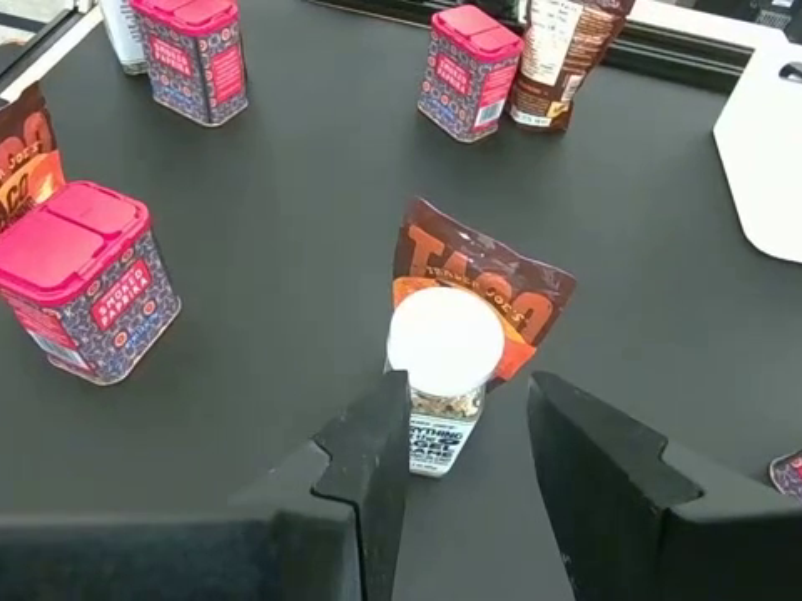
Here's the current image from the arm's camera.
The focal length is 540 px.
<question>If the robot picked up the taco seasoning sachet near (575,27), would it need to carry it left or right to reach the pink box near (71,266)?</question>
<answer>left</answer>
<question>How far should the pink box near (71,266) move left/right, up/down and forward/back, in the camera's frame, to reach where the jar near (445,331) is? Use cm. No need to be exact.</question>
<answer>right 16, down 3 and back 2</answer>
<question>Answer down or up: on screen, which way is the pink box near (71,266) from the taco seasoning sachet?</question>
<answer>down</answer>
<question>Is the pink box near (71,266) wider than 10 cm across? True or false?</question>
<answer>False</answer>
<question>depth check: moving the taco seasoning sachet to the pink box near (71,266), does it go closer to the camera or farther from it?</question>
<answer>closer</answer>
